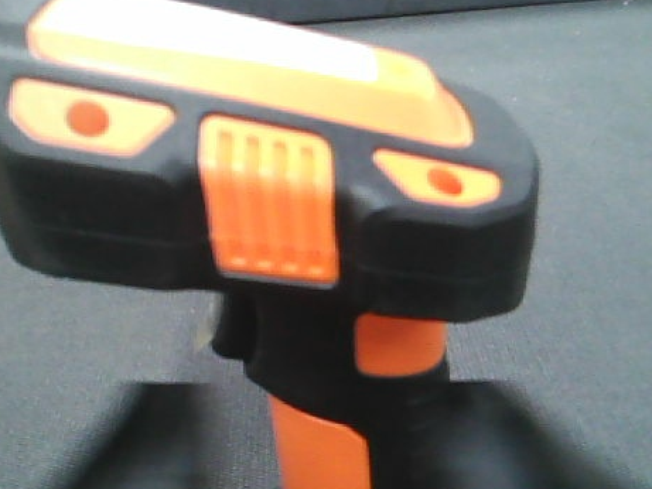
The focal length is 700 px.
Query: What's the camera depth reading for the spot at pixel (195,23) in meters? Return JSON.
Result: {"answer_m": 0.122}
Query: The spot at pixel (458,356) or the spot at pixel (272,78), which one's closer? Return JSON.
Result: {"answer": "spot at pixel (272,78)"}
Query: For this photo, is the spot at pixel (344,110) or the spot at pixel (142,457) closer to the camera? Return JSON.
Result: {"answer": "spot at pixel (142,457)"}
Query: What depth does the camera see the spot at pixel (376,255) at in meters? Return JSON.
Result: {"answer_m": 0.114}
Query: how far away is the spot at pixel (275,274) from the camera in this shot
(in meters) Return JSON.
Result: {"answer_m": 0.116}
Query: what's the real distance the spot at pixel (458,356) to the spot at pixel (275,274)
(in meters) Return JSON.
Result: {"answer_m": 0.197}
